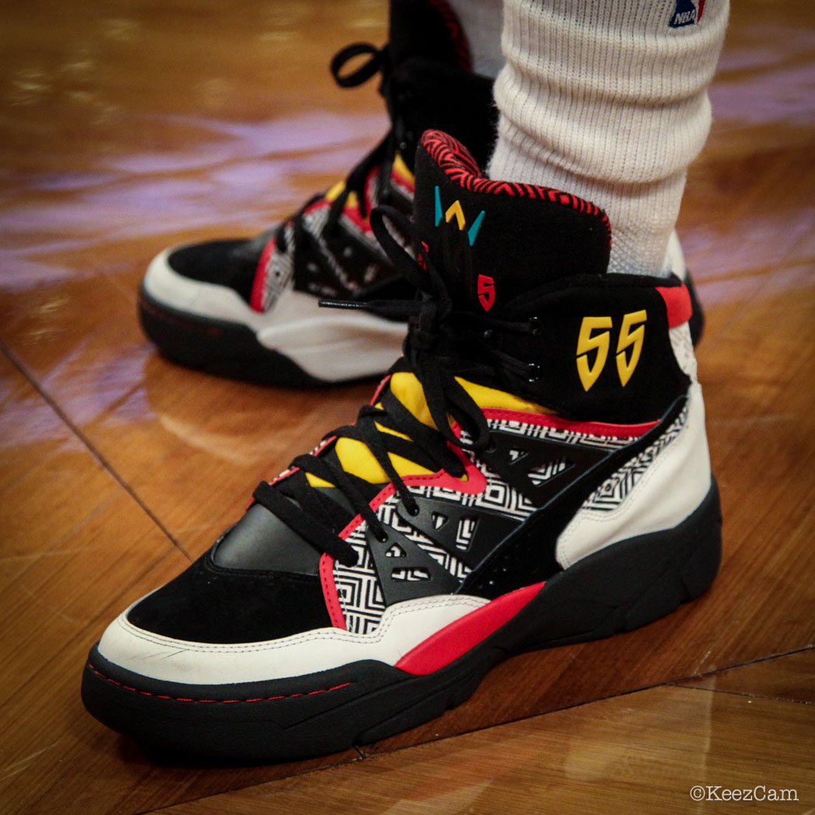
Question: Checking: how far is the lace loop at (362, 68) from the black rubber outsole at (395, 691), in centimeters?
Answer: 45 cm

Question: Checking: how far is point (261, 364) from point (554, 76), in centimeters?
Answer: 35 cm

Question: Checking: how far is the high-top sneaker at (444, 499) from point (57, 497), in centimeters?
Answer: 26 cm

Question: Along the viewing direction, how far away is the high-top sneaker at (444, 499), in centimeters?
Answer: 65 cm

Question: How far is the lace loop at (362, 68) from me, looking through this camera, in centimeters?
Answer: 92 cm

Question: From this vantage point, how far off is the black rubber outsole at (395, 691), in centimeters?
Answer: 64 cm

